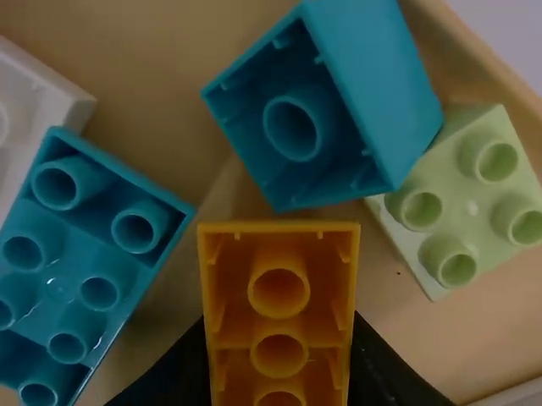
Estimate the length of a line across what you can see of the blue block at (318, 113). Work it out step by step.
Actual size ≈ 4.0 cm
Opposite edges: (243, 162), (417, 52)
Apparent size = √((417 - 243)² + (162 - 52)²) = 206 px
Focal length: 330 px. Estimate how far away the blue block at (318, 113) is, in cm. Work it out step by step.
Depth = focal length × actual size / apparent size = 330 × 4.0 / 206 = 6.4 cm
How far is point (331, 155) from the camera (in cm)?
6.4
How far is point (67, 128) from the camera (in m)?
0.071
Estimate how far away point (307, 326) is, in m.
0.075
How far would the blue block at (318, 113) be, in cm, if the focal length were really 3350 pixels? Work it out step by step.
Depth = focal length × actual size / apparent size = 3350 × 4.0 / 206 = 65.0 cm
